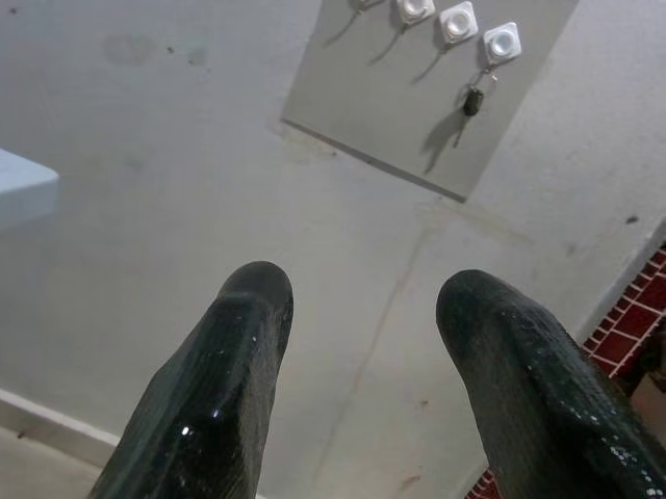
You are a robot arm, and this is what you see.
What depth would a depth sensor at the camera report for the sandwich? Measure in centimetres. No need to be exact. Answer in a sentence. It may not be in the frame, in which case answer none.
none
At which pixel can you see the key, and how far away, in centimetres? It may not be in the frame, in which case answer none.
x=472, y=100, 56 cm
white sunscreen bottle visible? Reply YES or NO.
NO.
